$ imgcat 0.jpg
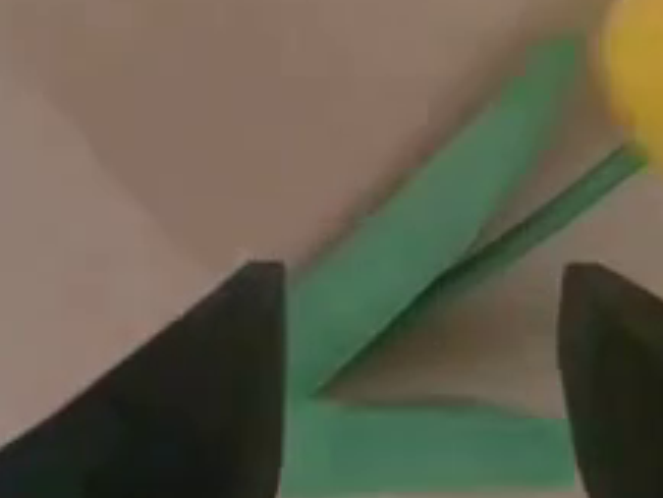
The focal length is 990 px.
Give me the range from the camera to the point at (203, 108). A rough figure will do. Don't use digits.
fourteen centimetres
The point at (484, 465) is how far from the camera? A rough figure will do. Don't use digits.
sixteen centimetres
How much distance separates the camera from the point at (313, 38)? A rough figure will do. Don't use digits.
fourteen centimetres
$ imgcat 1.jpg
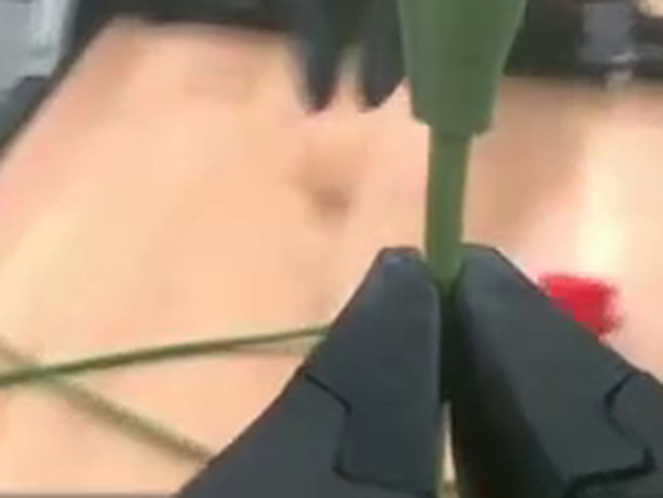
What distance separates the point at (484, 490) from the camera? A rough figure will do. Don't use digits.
eight centimetres
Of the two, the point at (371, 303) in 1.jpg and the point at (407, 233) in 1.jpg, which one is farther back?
the point at (407, 233) in 1.jpg
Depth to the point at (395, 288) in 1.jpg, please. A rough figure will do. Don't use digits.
nine centimetres
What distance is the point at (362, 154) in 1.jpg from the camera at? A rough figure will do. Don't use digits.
sixty-five centimetres
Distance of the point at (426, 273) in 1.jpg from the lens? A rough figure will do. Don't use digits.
nine centimetres
